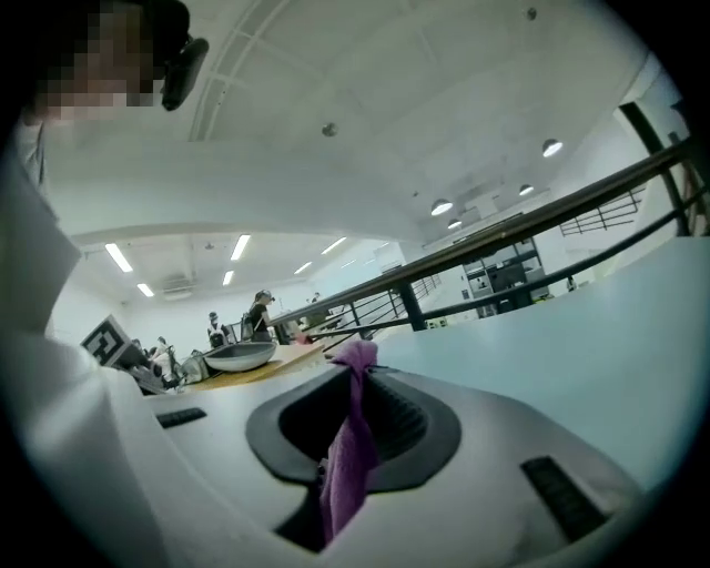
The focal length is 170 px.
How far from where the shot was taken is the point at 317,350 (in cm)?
95.8

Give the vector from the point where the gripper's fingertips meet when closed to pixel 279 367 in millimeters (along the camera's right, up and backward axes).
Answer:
(-388, -398, -652)

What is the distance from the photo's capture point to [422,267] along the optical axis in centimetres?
64.3

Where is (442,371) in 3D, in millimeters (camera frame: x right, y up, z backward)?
(183, -193, -307)

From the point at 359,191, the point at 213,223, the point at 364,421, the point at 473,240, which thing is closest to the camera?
the point at 364,421

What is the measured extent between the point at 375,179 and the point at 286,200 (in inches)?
87.84

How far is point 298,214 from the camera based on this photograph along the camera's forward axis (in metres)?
2.304

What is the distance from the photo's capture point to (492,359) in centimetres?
25.9

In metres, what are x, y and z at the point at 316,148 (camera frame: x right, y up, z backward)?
(-0.657, 2.224, -2.346)

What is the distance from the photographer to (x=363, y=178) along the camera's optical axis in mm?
3360

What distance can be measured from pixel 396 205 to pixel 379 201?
29.82 inches

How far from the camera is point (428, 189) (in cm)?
402.2

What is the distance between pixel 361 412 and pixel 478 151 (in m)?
5.097

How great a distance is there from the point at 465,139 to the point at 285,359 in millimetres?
4740

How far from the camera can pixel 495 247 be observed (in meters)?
0.472

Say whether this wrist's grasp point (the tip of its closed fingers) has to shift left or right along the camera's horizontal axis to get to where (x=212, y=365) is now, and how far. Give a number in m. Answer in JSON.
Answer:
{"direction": "left", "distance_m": 0.830}

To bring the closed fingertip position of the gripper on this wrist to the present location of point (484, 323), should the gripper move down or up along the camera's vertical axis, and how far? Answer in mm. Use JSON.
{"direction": "down", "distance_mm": 78}

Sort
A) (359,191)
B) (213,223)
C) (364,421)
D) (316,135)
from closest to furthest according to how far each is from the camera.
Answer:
(364,421), (213,223), (316,135), (359,191)

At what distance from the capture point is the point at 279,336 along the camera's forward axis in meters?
1.680

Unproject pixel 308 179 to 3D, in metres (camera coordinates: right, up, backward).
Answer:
(-0.787, 1.699, -2.509)

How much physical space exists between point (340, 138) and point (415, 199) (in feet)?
9.352

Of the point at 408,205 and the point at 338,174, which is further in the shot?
the point at 408,205

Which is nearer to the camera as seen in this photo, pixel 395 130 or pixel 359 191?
pixel 395 130

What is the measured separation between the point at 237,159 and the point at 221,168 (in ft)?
0.982

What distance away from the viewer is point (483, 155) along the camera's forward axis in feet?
9.690

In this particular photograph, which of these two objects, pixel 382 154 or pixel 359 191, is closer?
pixel 382 154

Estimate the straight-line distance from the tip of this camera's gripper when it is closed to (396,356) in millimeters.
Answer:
418
